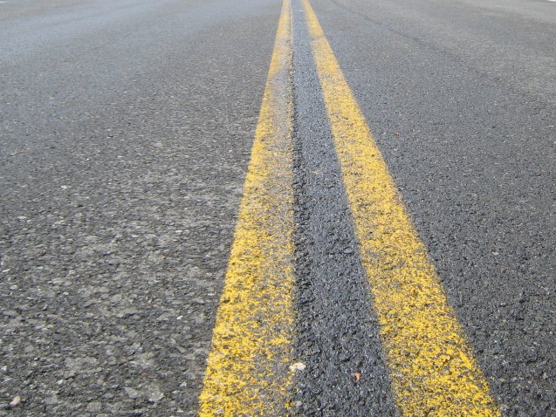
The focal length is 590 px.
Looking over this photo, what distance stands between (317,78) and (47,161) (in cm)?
197

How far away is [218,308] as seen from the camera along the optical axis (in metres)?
1.45

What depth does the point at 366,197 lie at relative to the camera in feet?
6.59

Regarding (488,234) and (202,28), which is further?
(202,28)

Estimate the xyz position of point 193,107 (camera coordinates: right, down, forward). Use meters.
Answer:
(-0.47, -0.57, 3.29)

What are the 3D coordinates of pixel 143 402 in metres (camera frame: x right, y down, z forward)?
(-0.25, 0.36, 1.18)

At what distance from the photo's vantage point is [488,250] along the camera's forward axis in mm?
1673

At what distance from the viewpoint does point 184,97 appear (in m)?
3.52

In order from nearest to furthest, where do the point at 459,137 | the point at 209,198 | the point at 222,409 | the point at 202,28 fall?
the point at 222,409 < the point at 209,198 < the point at 459,137 < the point at 202,28

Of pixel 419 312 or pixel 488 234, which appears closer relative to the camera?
pixel 419 312

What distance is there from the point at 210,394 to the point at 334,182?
1.11m

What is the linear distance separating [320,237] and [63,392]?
2.63 ft

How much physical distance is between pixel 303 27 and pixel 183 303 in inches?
223

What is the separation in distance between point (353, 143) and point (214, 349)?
146cm

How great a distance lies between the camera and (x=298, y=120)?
292 cm

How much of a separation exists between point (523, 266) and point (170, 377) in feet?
3.18

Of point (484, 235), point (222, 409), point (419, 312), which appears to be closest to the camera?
point (222, 409)

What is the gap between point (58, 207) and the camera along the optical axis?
206 cm

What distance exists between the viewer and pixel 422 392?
3.81ft

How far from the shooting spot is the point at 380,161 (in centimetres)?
234

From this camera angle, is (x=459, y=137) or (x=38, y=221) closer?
(x=38, y=221)

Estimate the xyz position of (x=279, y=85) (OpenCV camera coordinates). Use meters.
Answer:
(0.01, -0.80, 3.74)

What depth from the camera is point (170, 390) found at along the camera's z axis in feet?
3.95
